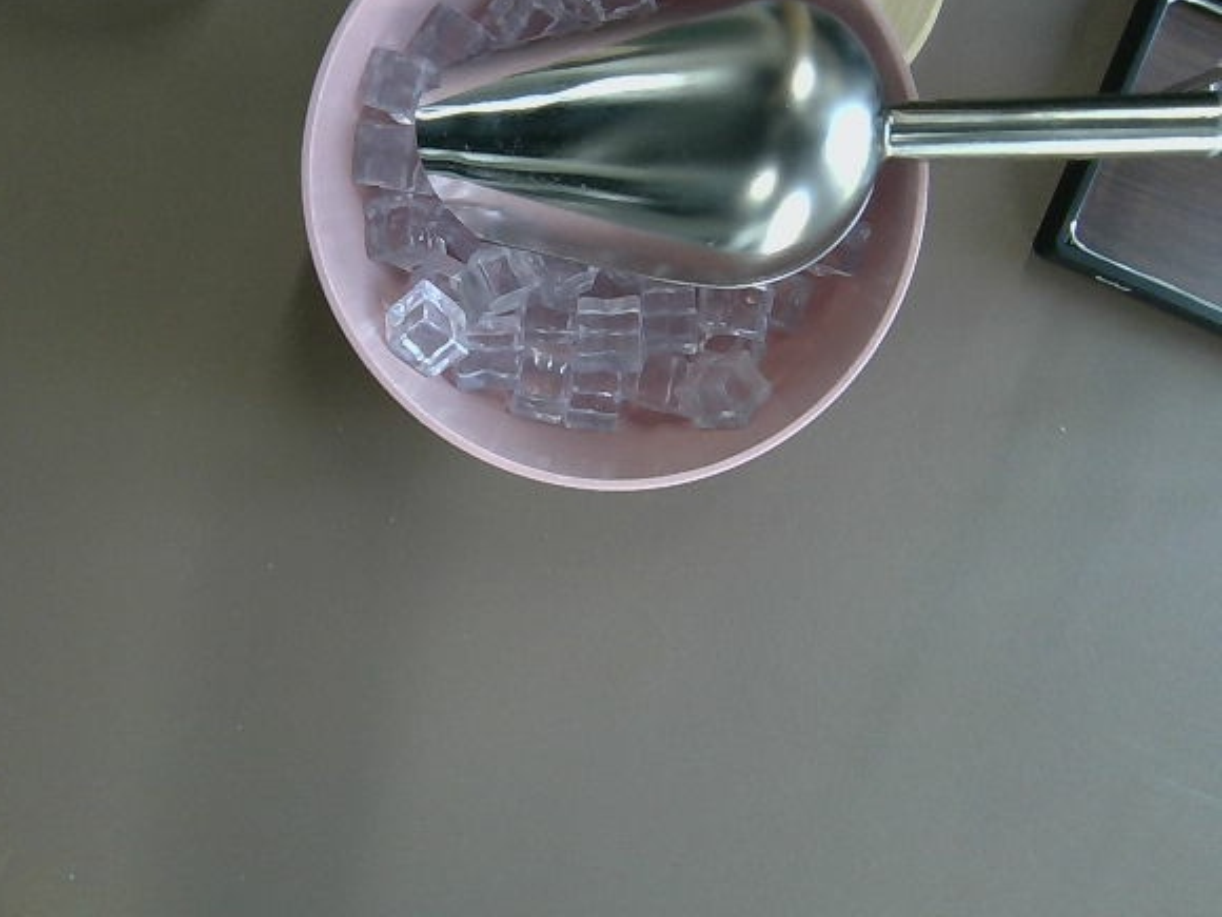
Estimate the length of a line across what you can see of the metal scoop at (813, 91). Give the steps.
Actual size ≈ 7.2 cm
Endpoints: (797, 4), (842, 238)
Apparent size = √((842 − 797)² + (238 − 4)²) = 238 px
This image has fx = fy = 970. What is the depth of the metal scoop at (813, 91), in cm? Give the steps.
Distance = focal length × actual size / apparent size = 970 × 7.2 / 238 = 29.3 cm
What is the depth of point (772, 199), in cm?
29.9
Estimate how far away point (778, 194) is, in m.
0.298
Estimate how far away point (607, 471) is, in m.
0.324
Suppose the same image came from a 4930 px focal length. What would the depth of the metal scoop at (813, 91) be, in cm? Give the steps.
Distance = focal length × actual size / apparent size = 4930 × 7.2 / 238 = 149.1 cm
